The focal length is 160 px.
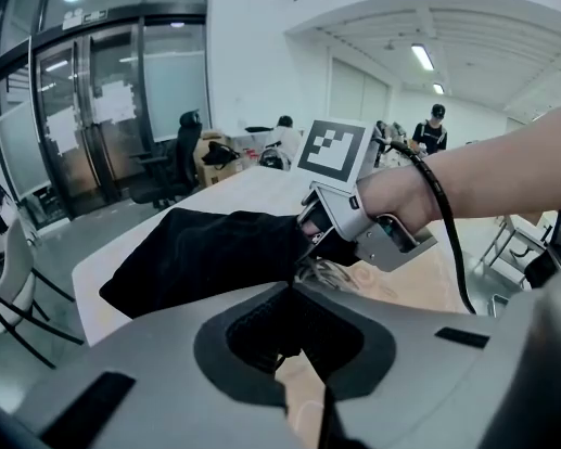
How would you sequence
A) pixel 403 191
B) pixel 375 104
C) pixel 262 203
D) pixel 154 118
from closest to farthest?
pixel 403 191
pixel 262 203
pixel 154 118
pixel 375 104

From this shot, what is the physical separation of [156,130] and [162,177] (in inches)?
54.62

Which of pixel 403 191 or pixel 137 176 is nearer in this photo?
pixel 403 191

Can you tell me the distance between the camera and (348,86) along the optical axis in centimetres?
290.1

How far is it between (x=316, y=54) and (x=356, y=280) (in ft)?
12.185

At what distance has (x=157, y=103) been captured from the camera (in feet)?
5.223

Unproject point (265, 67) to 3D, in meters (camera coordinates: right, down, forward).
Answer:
(-0.266, -2.360, 1.833)

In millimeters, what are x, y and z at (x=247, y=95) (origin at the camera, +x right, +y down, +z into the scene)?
(-510, -1884, 1976)

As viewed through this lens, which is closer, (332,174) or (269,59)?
(332,174)

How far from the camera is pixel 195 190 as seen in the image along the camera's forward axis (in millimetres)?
2191

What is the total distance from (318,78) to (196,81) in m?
2.215

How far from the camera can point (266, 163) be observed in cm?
159.2

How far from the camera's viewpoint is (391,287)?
231 mm

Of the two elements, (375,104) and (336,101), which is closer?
(336,101)

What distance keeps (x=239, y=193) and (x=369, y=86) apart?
17.243ft

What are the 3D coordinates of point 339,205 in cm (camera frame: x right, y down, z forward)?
(5.0, -1.6, 13.5)

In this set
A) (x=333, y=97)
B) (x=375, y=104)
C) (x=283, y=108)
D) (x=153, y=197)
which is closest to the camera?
(x=153, y=197)

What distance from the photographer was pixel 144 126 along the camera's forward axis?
162.6cm

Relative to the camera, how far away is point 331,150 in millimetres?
130

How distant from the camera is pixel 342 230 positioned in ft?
0.453

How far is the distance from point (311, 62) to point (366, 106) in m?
2.402

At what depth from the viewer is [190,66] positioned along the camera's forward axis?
151.8cm

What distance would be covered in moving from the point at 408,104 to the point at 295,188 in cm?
649.0
